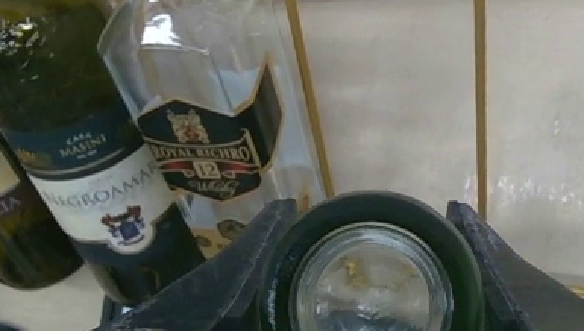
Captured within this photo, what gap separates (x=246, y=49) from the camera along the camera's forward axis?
28.8 cm

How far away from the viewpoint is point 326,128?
1.450ft

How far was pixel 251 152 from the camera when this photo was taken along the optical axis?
31.1 centimetres

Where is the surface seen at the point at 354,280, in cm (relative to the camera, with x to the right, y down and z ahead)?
(1.0, 1.8, 10.5)

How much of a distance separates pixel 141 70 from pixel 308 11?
18.6 cm

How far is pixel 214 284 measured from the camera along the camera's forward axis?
100 millimetres

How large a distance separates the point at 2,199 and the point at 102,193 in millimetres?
82

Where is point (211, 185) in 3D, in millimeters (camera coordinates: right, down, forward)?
(-39, 10, 333)

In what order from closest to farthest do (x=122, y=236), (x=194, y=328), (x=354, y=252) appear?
(x=194, y=328) → (x=354, y=252) → (x=122, y=236)

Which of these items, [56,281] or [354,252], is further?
[56,281]

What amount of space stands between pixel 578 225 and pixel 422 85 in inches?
5.16

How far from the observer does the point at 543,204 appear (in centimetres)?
39.1

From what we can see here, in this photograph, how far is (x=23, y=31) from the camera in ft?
1.010

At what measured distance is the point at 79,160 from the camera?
0.341 meters

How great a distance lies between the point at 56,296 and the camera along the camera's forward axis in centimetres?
50.4

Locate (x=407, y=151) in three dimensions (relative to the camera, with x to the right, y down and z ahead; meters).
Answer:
(0.075, -0.009, 0.422)

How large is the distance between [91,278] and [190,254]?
0.114 metres

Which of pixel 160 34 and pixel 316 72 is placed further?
pixel 316 72

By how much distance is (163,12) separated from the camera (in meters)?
0.283

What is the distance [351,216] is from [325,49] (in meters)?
0.351

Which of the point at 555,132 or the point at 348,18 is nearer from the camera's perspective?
the point at 555,132

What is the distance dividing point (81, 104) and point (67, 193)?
0.055m

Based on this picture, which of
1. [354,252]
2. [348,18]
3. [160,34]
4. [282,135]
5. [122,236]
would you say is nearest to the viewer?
[354,252]
